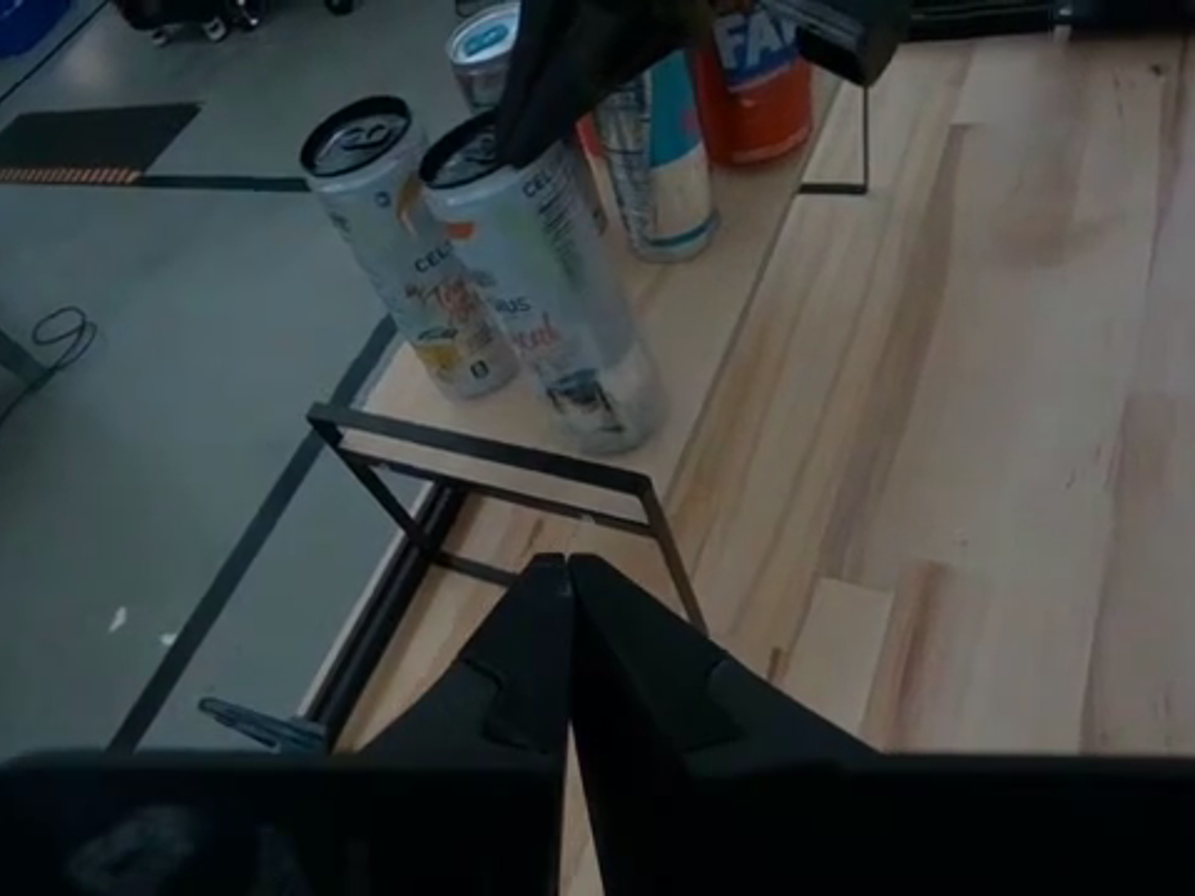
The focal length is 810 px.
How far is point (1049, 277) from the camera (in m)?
0.54
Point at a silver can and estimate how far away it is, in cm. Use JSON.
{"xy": [362, 150], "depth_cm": 34.6}
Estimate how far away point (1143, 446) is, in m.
0.45
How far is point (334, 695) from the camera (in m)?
0.53
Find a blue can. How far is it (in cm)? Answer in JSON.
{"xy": [651, 133], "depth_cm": 39.1}
